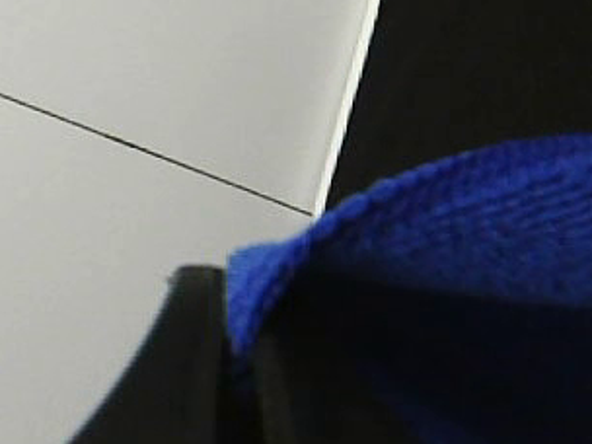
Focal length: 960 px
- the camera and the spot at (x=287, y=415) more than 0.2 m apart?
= No
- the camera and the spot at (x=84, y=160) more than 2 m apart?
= No
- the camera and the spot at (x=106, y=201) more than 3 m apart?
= No
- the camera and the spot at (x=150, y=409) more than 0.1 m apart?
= No
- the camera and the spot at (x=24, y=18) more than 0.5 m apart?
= Yes
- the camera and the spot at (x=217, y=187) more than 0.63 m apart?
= Yes
